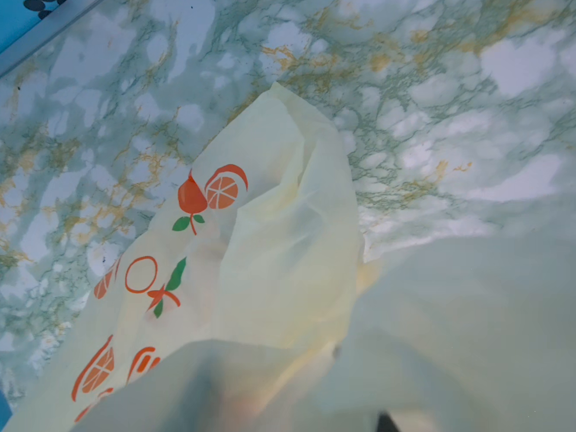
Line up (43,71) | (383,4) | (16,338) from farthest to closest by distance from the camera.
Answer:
1. (16,338)
2. (43,71)
3. (383,4)

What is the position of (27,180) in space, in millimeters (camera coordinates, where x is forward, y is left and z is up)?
(371, 350, 45)

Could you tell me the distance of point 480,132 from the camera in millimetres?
243

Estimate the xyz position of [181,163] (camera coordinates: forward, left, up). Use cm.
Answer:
(31.3, 11.7, 5.5)

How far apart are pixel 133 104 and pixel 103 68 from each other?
0.053m

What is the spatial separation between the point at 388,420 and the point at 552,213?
26.4 centimetres

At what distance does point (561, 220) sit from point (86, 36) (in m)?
0.492

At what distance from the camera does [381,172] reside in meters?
0.268

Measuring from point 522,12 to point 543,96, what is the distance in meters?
0.062

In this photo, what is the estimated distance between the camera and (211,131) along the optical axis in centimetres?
29.6

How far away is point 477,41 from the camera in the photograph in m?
0.230

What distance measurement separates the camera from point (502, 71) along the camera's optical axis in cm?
23.1

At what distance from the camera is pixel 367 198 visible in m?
0.275

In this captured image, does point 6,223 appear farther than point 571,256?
Yes

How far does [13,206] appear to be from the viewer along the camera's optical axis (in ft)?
1.273

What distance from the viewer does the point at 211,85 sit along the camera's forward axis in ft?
0.938

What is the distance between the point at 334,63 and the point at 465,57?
0.103m

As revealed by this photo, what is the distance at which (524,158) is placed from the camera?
241 millimetres

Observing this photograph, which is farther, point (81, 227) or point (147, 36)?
point (81, 227)

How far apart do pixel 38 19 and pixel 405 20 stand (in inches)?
17.10

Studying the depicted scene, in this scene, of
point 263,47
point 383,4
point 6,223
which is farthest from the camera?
point 6,223

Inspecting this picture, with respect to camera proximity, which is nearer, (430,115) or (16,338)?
(430,115)

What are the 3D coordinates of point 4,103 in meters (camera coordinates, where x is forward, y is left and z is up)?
(0.354, 0.369, 0.138)
